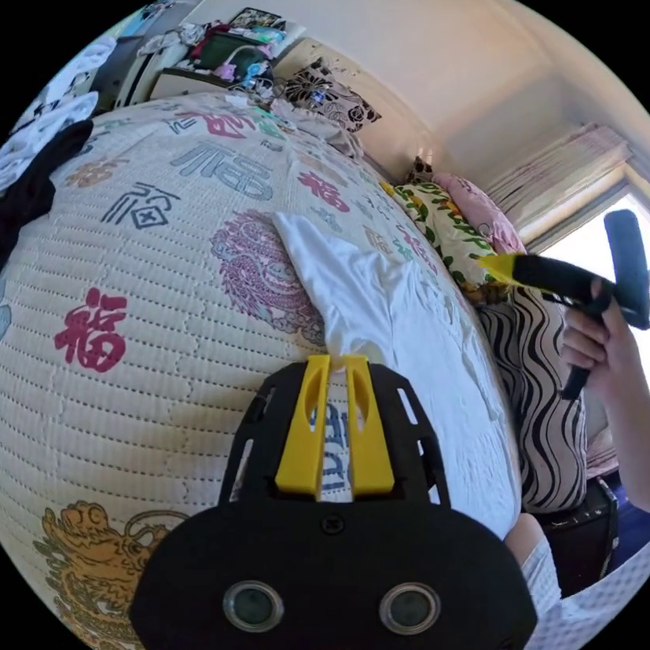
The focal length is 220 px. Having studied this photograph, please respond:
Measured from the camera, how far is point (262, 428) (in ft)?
0.246

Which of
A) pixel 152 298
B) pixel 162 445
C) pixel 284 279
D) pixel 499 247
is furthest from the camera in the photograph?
pixel 499 247

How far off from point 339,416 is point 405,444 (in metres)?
0.128

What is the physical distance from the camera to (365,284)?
0.315 metres

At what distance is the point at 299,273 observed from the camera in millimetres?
245

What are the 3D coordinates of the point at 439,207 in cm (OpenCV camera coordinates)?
(73.1, -79.2, 123.5)

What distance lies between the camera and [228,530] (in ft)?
0.122

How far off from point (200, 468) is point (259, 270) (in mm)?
181

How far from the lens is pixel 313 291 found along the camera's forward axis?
0.237 meters

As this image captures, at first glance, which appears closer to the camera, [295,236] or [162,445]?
[162,445]

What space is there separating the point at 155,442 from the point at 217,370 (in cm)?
6.6

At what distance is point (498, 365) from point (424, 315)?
954 mm

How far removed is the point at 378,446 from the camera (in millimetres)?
66

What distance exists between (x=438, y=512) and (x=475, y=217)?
1589 millimetres

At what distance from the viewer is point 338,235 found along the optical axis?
376 mm

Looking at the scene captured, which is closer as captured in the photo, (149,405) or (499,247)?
(149,405)

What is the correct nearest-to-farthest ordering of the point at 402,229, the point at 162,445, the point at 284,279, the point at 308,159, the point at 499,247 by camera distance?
the point at 162,445
the point at 284,279
the point at 308,159
the point at 402,229
the point at 499,247

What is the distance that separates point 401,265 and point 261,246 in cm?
30.8

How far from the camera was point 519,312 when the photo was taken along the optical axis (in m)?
0.864

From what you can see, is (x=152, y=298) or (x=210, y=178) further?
(x=210, y=178)

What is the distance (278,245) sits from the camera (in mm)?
258

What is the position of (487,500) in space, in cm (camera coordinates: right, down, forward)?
(31.8, 33.5, 26.7)

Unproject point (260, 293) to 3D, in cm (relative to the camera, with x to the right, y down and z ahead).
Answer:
(-6.1, -3.0, 20.5)
